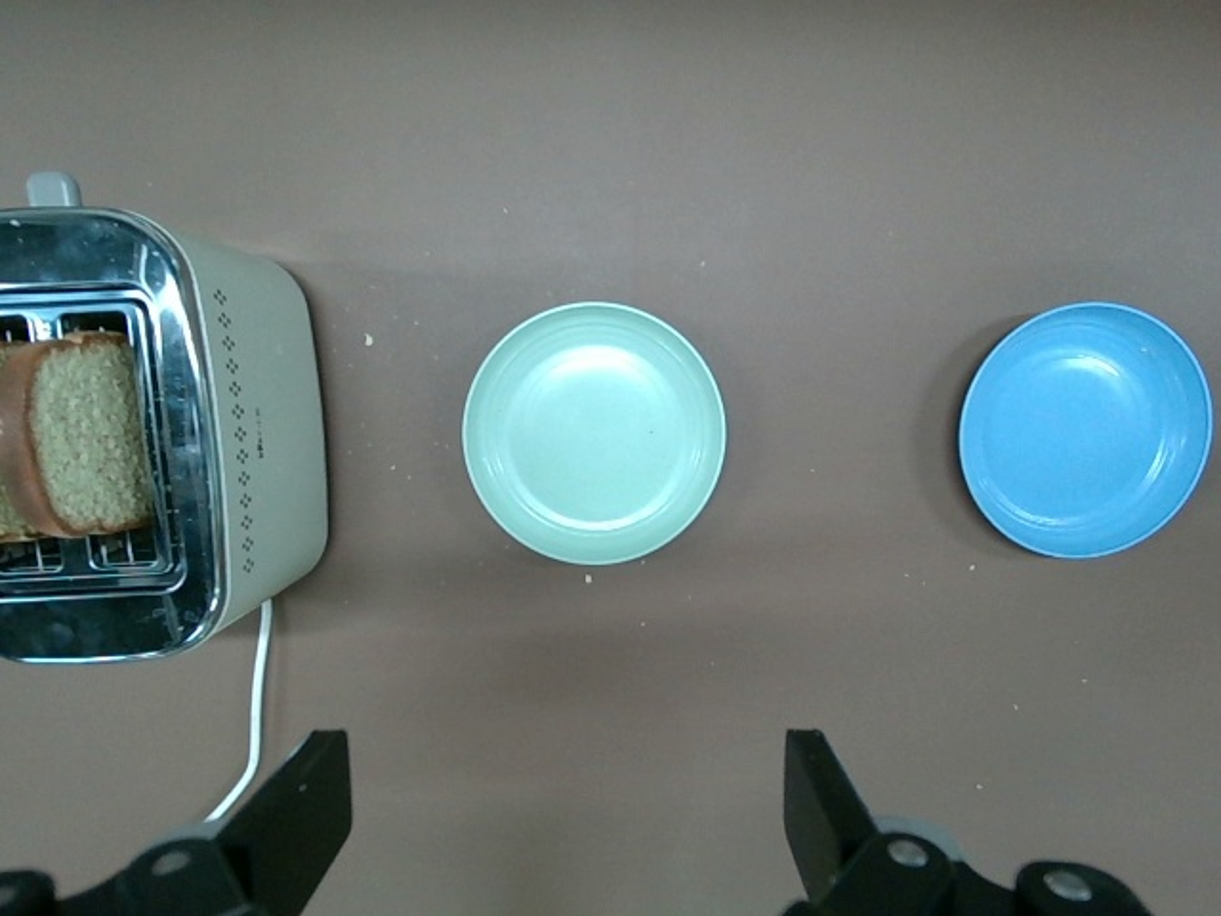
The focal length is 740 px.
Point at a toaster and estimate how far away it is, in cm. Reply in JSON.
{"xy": [214, 319], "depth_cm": 41.3}
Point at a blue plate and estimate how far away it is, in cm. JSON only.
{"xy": [1088, 411], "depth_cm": 57.2}
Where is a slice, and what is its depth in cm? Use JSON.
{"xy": [73, 457], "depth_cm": 37.1}
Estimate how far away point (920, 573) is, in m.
0.60
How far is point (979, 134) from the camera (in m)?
0.56
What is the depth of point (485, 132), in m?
0.55
